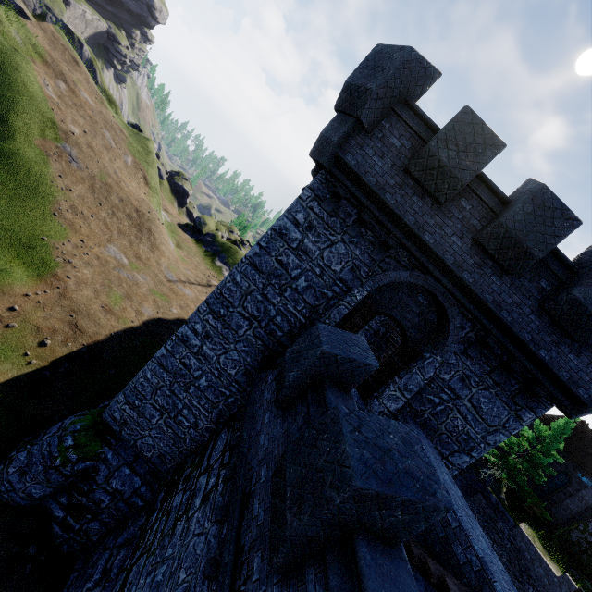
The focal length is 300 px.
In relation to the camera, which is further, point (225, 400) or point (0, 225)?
point (0, 225)

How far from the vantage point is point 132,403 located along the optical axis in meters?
10.9

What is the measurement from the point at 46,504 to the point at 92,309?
1021 cm

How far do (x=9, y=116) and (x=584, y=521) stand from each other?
56349mm

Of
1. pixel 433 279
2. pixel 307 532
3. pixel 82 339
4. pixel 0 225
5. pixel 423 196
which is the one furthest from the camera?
pixel 0 225

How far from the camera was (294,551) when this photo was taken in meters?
3.72

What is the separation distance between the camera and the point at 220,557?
536 centimetres

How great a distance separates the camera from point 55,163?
23.0 m

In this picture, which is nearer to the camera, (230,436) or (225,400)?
(230,436)

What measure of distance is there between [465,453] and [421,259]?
6.39m

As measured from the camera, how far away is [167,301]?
2402 centimetres

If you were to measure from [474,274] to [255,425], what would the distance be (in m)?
6.96

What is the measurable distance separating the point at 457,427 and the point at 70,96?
1644 inches

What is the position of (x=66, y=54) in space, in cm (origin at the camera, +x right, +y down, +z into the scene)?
(-2551, -2684, 3284)

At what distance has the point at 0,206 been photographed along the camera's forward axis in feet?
59.9

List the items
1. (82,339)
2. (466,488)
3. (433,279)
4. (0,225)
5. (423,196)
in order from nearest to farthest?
(423,196)
(433,279)
(82,339)
(0,225)
(466,488)

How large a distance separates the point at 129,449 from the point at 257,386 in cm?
638

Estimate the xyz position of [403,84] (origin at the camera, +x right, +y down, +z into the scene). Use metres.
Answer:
(2.65, -5.20, 7.29)

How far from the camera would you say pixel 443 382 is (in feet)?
29.7

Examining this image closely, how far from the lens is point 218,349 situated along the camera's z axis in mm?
10000

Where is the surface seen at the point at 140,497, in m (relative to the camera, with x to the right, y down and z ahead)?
(-5.66, 7.31, 10.76)

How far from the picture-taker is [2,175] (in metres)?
19.4

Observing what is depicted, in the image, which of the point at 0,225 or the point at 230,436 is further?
the point at 0,225
